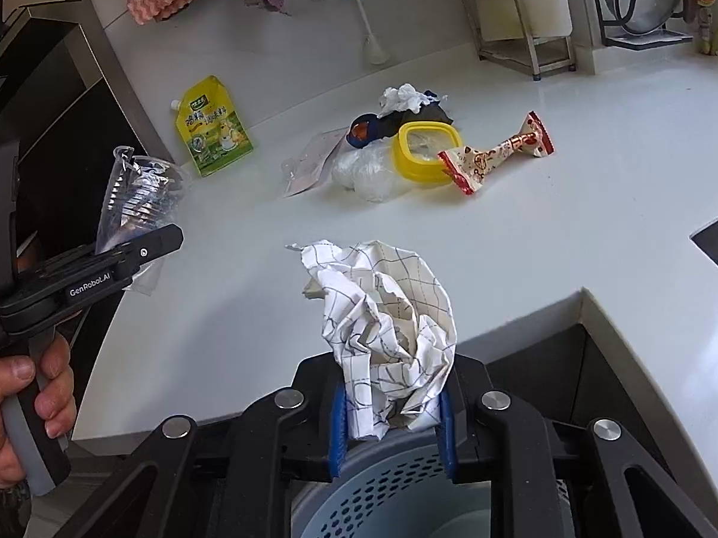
If I tell a helper to swap the yellow seasoning pouch with the yellow lid, in which direction would they carry the yellow lid across the image, right or left? Answer: Left
If a grasp were aimed at the exact centre of this view, on which side of the red patterned wrapper would the gripper close, right or left? Answer: Left
Suppose the yellow seasoning pouch and the yellow lid switched positions. On which side of the yellow seasoning pouch would the yellow lid then be, left or right? Answer: Left
